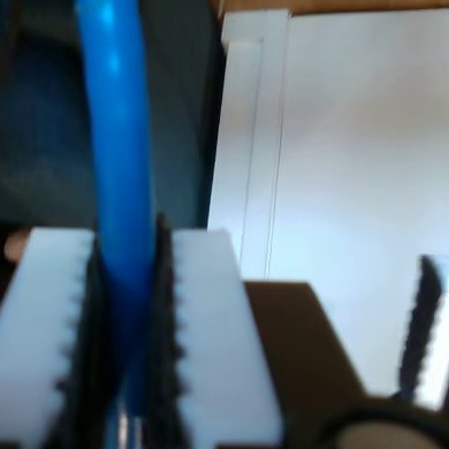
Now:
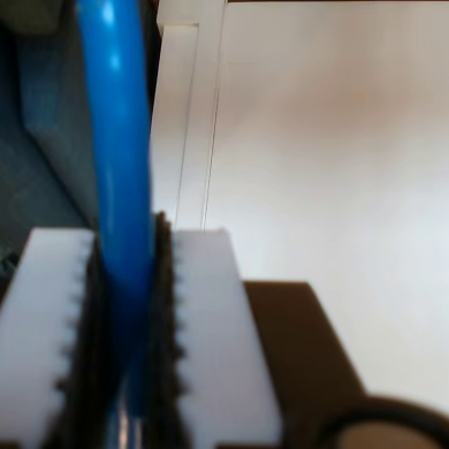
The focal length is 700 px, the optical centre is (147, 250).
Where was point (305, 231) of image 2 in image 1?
[374, 240]
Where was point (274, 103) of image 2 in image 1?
[340, 113]
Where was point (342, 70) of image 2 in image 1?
[409, 79]
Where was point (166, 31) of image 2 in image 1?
[230, 48]
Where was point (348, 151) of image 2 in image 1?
[417, 159]
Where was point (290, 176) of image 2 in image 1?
[358, 186]
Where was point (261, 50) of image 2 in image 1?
[326, 62]
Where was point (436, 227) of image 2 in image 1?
out of view
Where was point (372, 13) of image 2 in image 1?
[438, 21]
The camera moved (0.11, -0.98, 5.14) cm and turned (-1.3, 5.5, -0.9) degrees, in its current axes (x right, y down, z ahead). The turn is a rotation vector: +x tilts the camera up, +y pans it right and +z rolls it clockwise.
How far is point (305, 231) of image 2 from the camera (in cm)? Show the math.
In image 1: (374, 240)
Lens distortion: small
Corrected for the turn = (374, 240) rotated by (1.3, -5.5, 0.9) degrees = (302, 228)
Disparity in x = 302 - 305 = -3 px, too small to triangulate
Depth: about 177.1 cm
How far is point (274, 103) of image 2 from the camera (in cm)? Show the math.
In image 1: (340, 113)
Lens distortion: small
Corrected for the turn = (340, 113) rotated by (1.3, -5.5, 0.9) degrees = (272, 102)
Disparity in x = 272 - 274 = -2 px, too small to triangulate
Depth: about 189.6 cm
